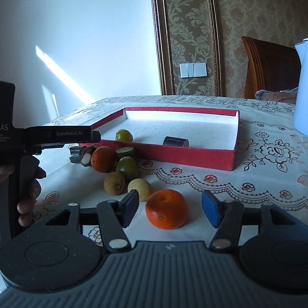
I need the width of the green fruit seen at (127, 167).
3.5 centimeters

How wide does the hand have to open to take the orange seen at (166, 208)?
4.3 centimeters

What's the distance to the orange seen at (166, 208) from the camera position?
15.9 centimeters

